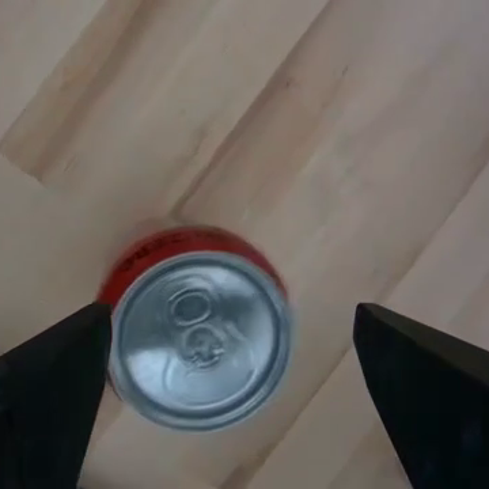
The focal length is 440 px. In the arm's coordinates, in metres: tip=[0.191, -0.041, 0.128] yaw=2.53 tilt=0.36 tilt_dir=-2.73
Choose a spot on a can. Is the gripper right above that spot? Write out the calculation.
Can: pixel (192, 291)
Going straight down, the gripper lands at: (226, 312)
Gap right in the picture ≈ -0.011 m
Gap up in the picture ≈ 0.007 m
Picture right, in the arm's axes = (cos(yaw), sin(yaw)) = (cos(2.53), sin(2.53)) = (-0.819, 0.574)
Picture up, in the arm's axes = (-sin(yaw), cos(yaw)) = (-0.574, -0.819)
Move = gap right × picture right + gap up × picture up = -0.011 × (-0.819, 0.574) + 0.007 × (-0.574, -0.819) = (0.005, -0.012) m
Goal = tip + move = (0.191, -0.041) + (0.005, -0.012) = (0.196, -0.053) m
Length of the move = √(0.005² + (-0.012)²) = 0.013 m
Lined up (within 0.02 m)? 0.013 < 0.02, so yes
